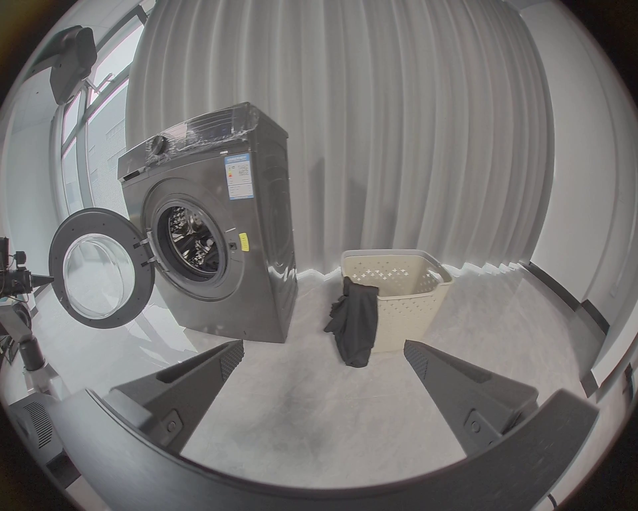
<question>From this vantage point, how far off is point 245,322?
A: 319 mm
B: 621 mm</question>
<answer>B</answer>
<question>Range to the basket at pixel 406,286?
A: 440 mm
B: 751 mm</question>
<answer>B</answer>
<question>How far is the basket at pixel 406,286 from point 424,356?
A: 377 mm
B: 1557 mm
C: 766 mm</question>
<answer>C</answer>
<question>In this picture, how far from the camera is point 424,356?
A: 14 mm
B: 25 mm
C: 77 mm
D: 44 mm</question>
<answer>C</answer>
<question>Give me the depth of point 170,319.
A: 301 mm
B: 1192 mm
C: 476 mm
D: 754 mm</question>
<answer>D</answer>
